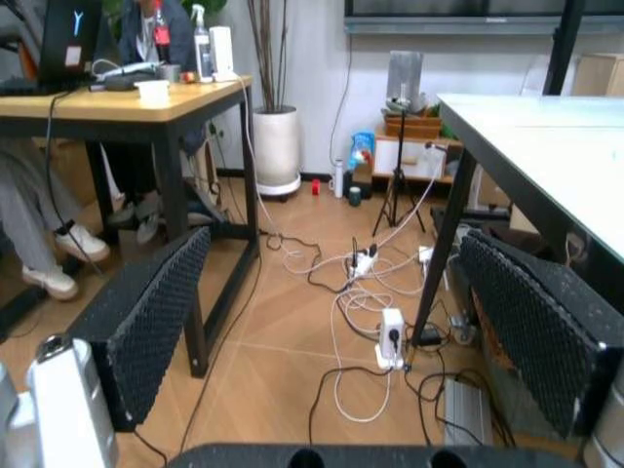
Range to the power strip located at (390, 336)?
115.7cm
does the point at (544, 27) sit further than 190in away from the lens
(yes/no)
no
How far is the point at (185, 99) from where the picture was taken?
95.4cm
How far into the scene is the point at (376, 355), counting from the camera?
124.9cm
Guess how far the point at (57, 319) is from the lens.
139.8cm
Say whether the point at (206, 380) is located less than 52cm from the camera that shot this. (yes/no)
no
